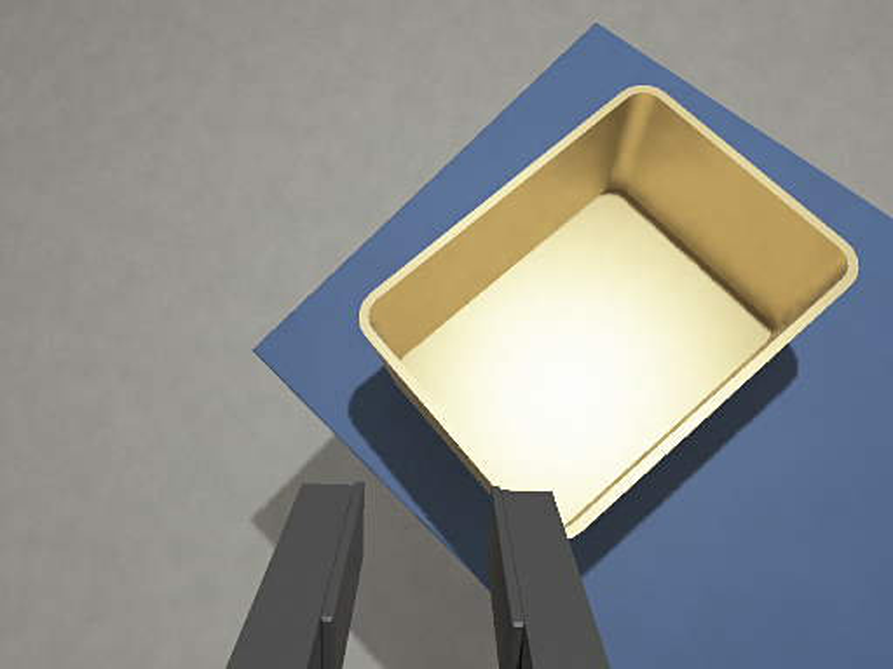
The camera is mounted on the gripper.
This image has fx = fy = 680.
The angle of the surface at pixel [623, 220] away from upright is 90°.
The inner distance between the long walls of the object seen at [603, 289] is 0.215 meters.
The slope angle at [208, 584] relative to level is 0°.
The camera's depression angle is 71°.
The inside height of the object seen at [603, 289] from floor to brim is 0.152 meters.
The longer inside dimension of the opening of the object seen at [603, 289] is 0.297 meters.
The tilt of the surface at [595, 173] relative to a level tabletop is 90°.
